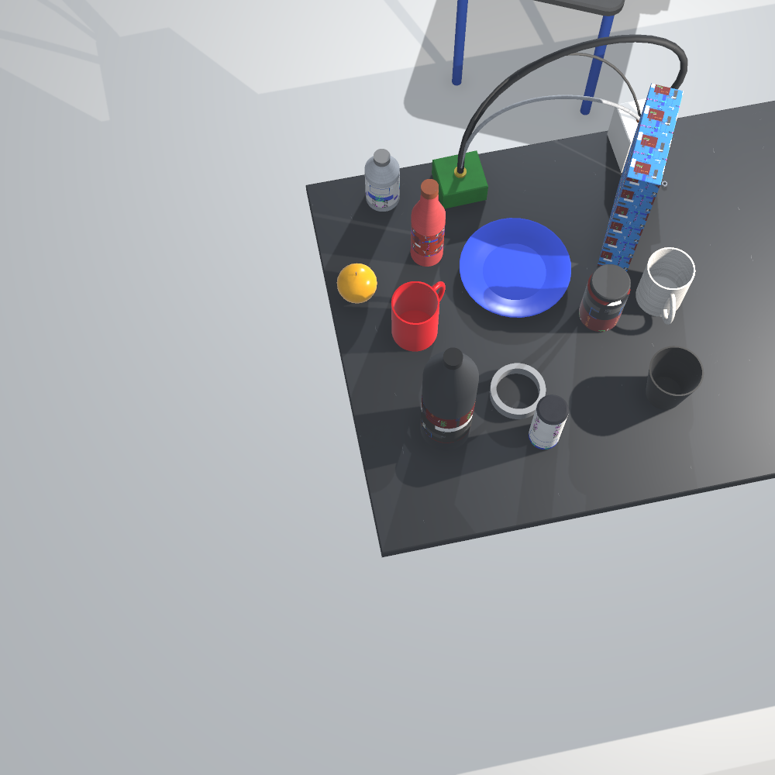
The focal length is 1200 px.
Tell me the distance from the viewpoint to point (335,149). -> 340 cm
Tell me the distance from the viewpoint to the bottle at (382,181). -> 216 cm
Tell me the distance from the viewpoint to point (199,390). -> 314 cm
